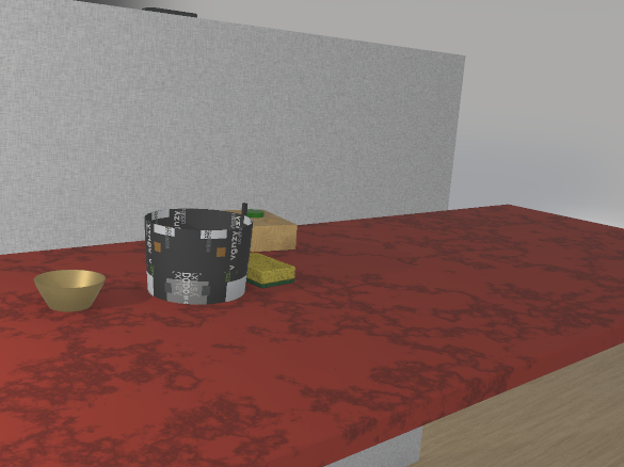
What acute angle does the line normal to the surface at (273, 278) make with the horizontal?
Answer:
1°
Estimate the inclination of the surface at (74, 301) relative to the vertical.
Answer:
27°
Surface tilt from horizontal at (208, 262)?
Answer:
86°
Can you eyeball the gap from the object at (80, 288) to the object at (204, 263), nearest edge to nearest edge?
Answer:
6 cm
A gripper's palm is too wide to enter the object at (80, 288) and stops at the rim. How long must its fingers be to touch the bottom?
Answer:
3 cm
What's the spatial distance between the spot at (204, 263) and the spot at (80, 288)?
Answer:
16 cm
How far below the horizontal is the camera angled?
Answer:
12°
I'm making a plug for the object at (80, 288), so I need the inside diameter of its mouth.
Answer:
8 cm
